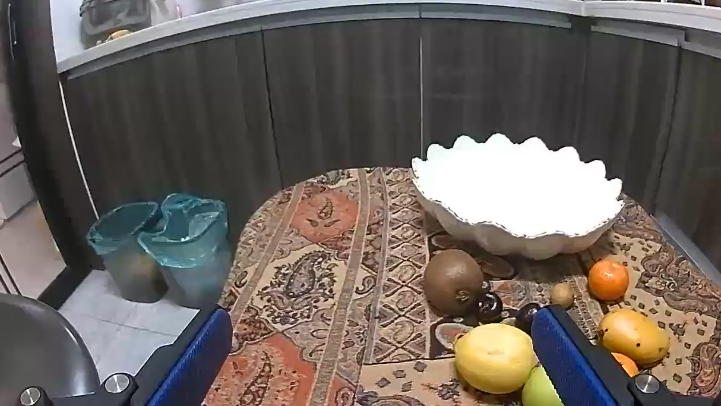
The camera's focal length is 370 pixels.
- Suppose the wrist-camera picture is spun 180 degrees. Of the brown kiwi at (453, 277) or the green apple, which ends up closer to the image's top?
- the green apple
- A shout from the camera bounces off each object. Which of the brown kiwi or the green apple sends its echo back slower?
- the brown kiwi
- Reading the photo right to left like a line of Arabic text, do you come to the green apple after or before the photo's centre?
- before
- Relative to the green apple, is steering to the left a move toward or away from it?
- away from
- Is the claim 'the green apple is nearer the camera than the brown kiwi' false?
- no
